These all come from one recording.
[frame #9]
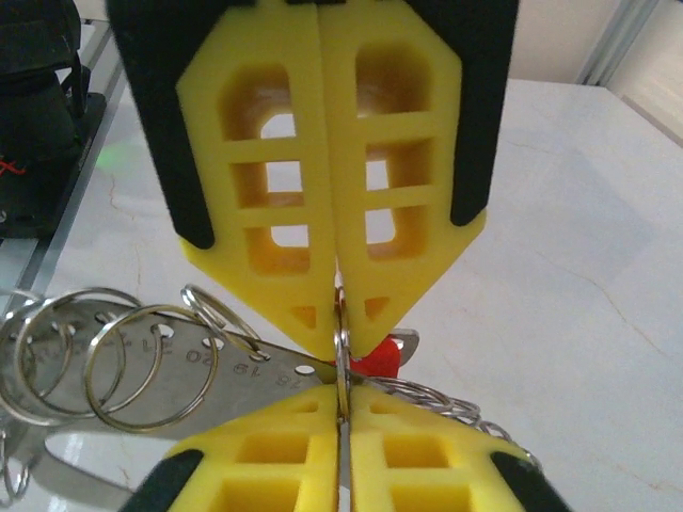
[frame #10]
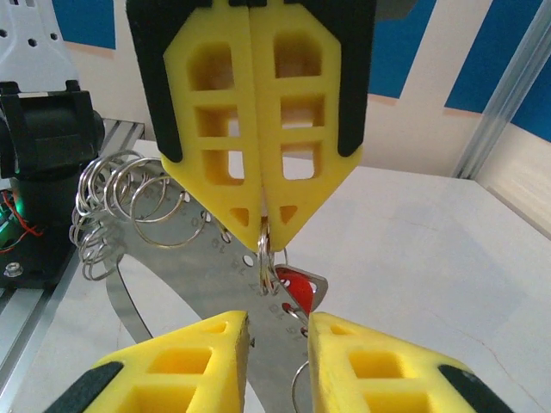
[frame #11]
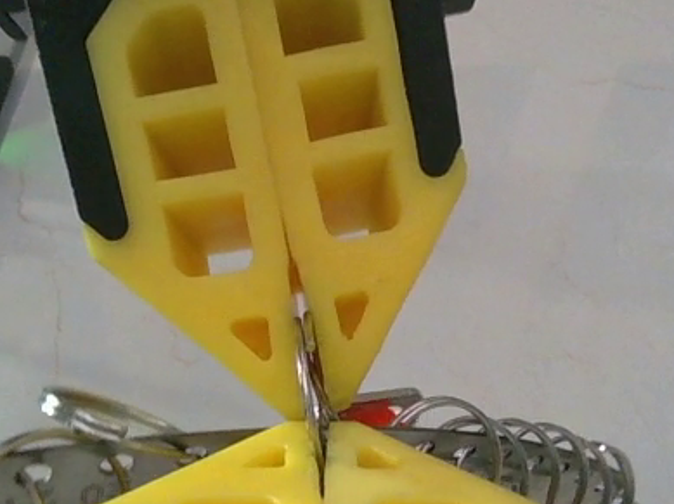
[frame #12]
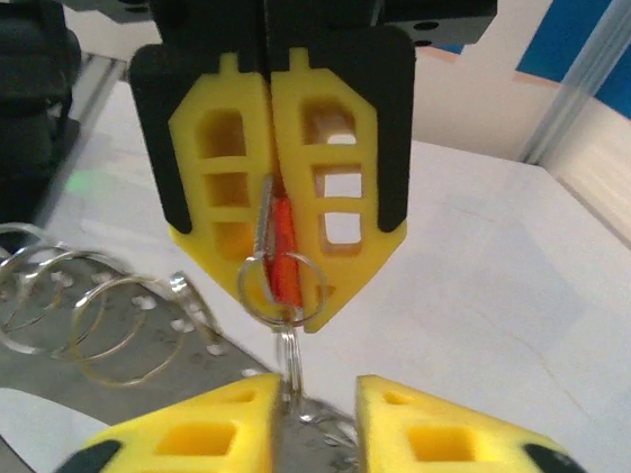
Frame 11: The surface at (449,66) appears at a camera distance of 8.7 cm.
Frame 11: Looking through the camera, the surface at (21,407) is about 27.0 cm away.
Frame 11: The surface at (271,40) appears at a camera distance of 8.5 cm.
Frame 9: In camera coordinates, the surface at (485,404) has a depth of 25.5 cm.
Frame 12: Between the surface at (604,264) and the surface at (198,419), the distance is 61.9 cm.
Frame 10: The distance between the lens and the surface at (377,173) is 66.7 cm.
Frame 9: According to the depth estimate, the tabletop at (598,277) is 35.1 cm from the camera.
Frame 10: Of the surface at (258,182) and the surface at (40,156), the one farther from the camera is the surface at (40,156).
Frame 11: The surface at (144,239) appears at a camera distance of 8.6 cm.
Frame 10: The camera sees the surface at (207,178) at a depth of 8.8 cm.
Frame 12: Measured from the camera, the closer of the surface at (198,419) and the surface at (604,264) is the surface at (198,419).
